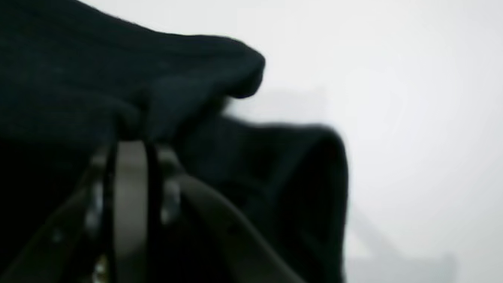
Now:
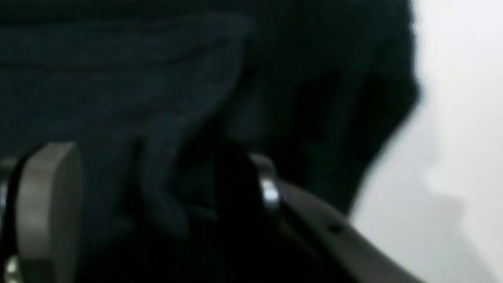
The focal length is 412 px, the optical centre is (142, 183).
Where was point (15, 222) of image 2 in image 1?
on the gripper
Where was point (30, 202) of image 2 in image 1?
moved
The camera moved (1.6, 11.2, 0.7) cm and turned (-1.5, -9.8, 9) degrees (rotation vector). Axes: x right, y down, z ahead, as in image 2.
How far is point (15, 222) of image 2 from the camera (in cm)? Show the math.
Match in image 1: it moves with the camera, so can't triangulate
Estimated depth ~ 8.5 cm
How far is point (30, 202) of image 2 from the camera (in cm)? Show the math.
Match in image 1: it moved, so can't triangulate
Estimated depth ~ 8.5 cm
